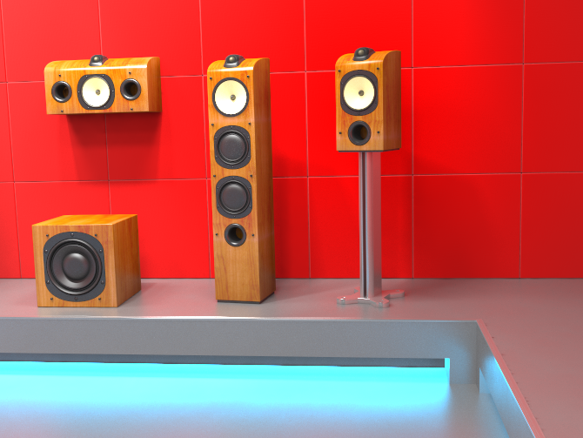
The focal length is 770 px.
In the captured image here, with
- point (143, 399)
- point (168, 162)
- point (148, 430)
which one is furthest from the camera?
point (168, 162)

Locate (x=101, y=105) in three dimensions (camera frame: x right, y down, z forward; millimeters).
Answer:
(-880, -524, 3559)

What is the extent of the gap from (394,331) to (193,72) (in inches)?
63.7

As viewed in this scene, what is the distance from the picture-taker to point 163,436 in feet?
8.28

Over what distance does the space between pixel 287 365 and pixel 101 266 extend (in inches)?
35.1

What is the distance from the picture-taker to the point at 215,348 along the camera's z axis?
307 centimetres

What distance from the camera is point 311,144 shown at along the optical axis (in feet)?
12.2

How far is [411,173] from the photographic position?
12.1 feet

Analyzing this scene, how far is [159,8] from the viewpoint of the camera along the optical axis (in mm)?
3708

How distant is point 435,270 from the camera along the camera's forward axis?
373cm

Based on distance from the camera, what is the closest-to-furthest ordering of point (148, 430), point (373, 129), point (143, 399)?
point (148, 430)
point (143, 399)
point (373, 129)

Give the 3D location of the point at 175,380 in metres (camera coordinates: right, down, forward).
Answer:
(-0.47, 0.65, 3.09)

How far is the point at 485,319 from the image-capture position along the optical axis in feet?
9.71

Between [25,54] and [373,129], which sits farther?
[25,54]

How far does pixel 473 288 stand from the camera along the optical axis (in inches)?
138

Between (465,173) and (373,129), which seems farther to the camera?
(465,173)

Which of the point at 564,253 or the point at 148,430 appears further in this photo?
the point at 564,253

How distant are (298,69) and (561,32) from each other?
3.96 feet

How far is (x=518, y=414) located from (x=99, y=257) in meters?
1.88

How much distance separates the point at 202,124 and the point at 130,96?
0.39 metres

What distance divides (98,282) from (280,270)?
0.94m

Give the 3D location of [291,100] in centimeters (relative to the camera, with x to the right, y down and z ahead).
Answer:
(0, -57, 370)

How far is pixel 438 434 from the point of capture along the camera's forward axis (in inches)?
98.4
